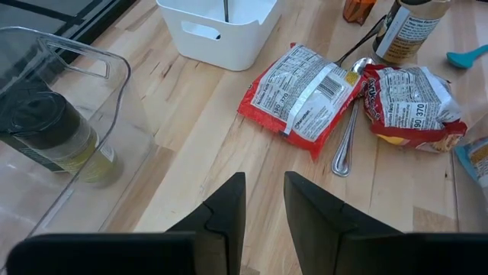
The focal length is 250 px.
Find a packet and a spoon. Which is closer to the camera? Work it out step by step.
Packet: at (300, 95), depth ≈ 27.9 cm
Spoon: at (461, 60), depth ≈ 35.3 cm
Depths: 27.9 < 35.3
Closer to the camera: packet
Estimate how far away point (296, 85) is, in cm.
28.3
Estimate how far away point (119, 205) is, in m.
0.26
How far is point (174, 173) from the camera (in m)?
0.28
